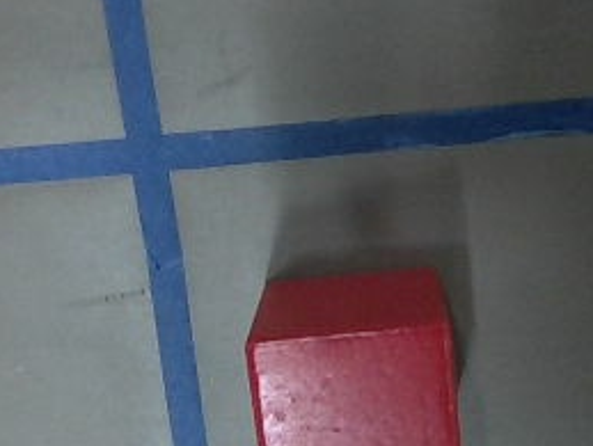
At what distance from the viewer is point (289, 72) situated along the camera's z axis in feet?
0.825

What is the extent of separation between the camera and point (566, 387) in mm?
272

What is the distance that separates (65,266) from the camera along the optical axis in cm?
26.7

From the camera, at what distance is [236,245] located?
0.264 metres

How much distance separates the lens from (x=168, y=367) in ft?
0.900

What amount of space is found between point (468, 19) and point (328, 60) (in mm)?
34

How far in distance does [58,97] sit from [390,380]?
10.4cm

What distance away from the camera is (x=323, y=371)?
0.722 feet

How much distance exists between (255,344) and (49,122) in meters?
0.079

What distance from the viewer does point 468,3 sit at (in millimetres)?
245

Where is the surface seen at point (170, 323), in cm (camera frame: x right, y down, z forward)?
(-3.2, 2.6, 27.1)

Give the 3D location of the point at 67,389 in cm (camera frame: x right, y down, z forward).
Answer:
(-5.8, 4.3, 27.7)

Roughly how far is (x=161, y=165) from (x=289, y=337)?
62 mm

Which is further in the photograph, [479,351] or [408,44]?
[479,351]

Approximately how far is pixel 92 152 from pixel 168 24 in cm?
3.6

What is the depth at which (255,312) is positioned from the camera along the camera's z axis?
9.63 inches

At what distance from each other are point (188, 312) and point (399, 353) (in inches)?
2.76

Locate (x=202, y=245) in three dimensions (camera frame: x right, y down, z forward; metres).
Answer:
(-0.023, 0.006, 0.264)

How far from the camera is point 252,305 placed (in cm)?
26.8
